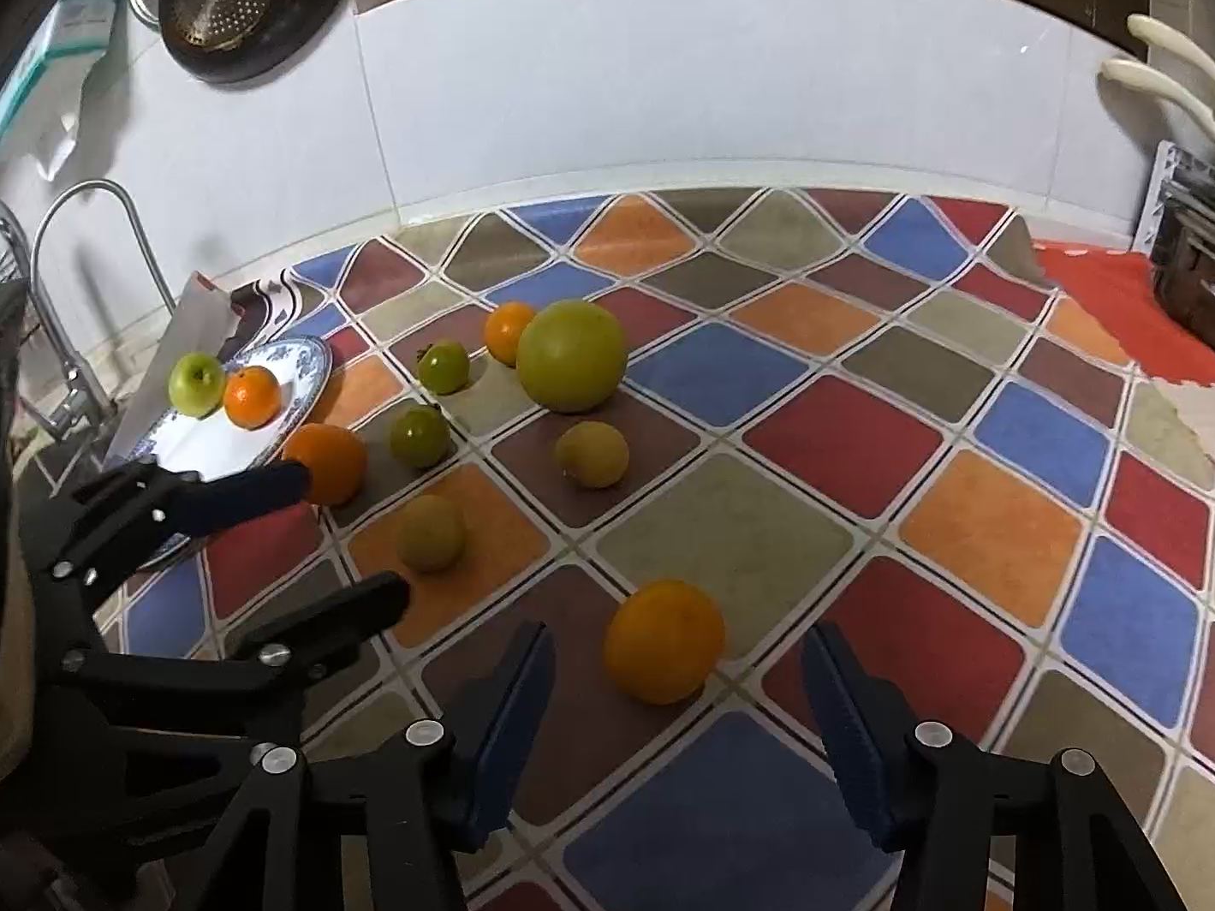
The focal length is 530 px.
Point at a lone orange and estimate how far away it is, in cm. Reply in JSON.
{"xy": [664, 640], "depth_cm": 13.4}
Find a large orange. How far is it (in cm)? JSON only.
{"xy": [328, 461], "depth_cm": 18.8}
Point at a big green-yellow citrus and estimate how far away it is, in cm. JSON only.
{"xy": [572, 357], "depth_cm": 21.1}
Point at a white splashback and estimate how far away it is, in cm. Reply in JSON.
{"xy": [712, 88], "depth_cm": 30.8}
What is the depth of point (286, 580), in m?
0.179
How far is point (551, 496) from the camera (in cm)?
20.5
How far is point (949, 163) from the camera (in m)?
0.343
